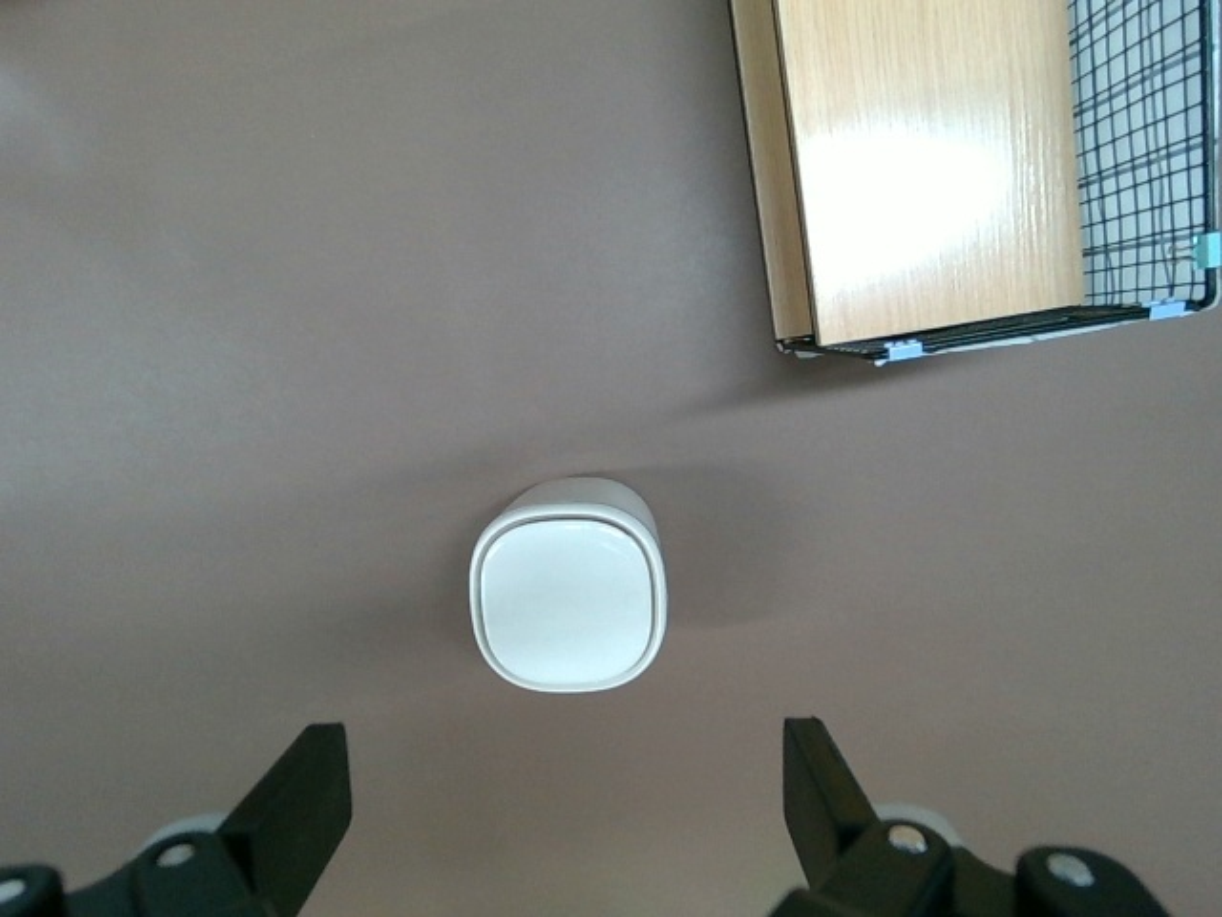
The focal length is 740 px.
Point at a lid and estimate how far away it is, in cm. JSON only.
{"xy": [566, 587], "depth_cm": 49.3}
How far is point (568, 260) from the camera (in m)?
0.59
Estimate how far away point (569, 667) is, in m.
0.50
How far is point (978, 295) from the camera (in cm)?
43.1
